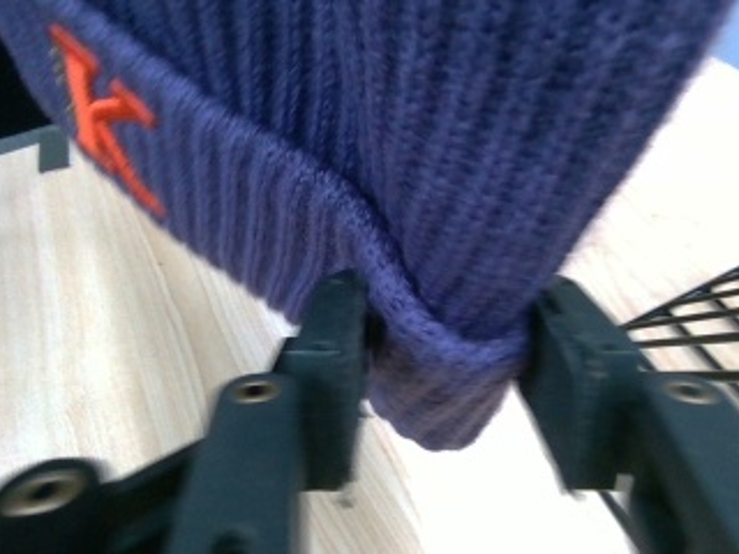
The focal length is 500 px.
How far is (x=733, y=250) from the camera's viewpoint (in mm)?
295

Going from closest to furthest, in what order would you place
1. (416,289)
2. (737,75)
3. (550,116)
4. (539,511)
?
(550,116) < (416,289) < (539,511) < (737,75)

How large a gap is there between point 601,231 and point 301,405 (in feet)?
0.959

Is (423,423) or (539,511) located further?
(539,511)

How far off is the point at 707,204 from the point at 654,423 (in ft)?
1.073

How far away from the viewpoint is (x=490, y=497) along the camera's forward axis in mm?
226

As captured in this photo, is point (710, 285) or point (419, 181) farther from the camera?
point (710, 285)

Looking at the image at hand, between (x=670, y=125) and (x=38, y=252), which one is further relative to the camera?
(x=670, y=125)

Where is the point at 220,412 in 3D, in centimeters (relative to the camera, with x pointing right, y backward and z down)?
(-1.8, -6.4, 1.7)

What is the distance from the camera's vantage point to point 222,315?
11.61 inches

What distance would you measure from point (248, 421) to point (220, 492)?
1.2cm

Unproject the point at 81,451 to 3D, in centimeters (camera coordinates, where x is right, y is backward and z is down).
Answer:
(-14.0, -25.4, 8.6)

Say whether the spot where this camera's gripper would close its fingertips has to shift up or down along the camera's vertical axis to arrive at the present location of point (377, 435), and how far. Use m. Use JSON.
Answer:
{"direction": "down", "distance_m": 0.071}

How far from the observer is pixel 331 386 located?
0.234 ft

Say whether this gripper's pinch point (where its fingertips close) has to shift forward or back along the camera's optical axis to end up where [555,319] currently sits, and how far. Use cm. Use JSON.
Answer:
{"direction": "back", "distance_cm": 2.8}

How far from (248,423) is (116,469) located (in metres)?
0.227

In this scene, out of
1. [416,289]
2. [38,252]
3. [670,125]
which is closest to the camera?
[416,289]

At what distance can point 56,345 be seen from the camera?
0.957ft

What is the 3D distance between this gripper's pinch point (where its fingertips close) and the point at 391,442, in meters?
0.152

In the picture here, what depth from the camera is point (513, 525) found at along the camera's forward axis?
21.8 cm

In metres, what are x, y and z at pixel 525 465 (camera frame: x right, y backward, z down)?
(0.074, -0.233, 0.089)

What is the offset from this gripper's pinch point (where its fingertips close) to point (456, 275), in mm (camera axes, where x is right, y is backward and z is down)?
(-1, 27, -7)

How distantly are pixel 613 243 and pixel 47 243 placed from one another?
1.192 feet

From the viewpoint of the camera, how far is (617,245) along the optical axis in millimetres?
304

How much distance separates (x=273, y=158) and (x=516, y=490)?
0.641 feet

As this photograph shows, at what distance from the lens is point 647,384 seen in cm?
6.7

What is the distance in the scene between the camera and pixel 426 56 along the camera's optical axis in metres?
0.065
